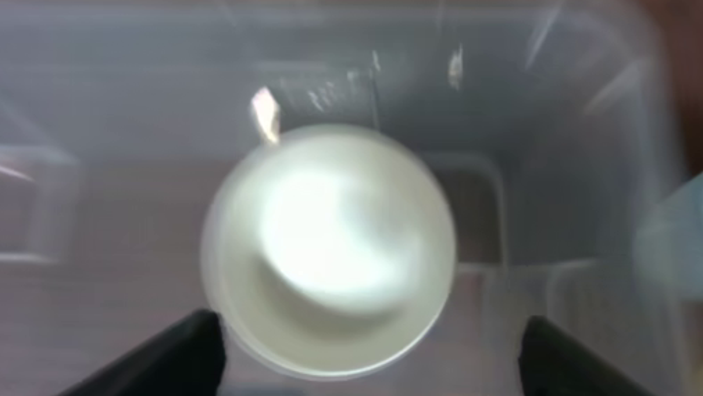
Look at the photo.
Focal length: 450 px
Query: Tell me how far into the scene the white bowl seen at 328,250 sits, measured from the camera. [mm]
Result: about 230 millimetres
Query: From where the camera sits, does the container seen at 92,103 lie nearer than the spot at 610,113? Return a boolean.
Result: false
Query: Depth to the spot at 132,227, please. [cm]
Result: about 27.7 centimetres
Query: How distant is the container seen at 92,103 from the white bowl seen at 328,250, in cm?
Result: about 14.3 centimetres
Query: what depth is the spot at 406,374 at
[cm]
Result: about 25.0 centimetres
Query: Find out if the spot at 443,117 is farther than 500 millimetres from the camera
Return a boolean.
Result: false
